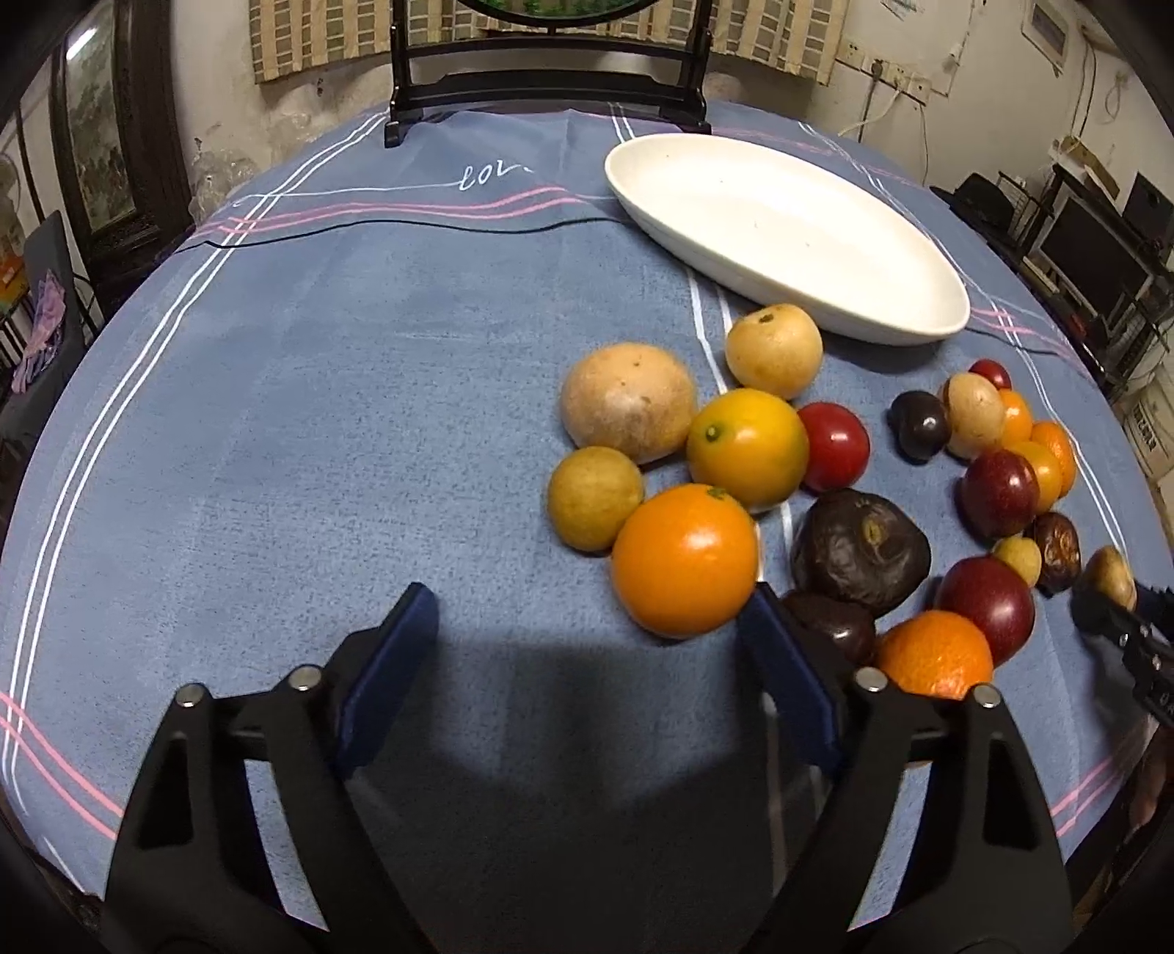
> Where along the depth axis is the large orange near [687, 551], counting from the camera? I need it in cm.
About 10 cm
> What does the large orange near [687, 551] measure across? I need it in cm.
About 4 cm
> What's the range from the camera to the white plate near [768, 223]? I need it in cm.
About 26 cm
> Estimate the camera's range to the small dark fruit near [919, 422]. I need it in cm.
About 15 cm
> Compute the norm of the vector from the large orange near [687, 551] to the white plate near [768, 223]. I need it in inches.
About 11 in
